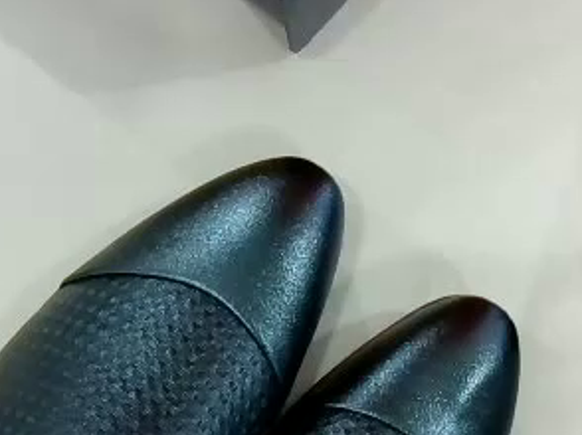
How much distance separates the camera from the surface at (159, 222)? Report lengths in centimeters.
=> ~23.0 cm
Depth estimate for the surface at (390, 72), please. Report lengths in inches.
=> ~11.6 in
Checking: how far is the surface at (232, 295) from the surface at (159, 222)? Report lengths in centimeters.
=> ~3.7 cm
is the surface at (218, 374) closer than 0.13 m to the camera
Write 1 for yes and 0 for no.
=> 0
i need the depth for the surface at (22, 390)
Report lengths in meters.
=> ~0.187 m
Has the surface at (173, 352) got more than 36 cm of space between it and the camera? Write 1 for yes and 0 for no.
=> 0
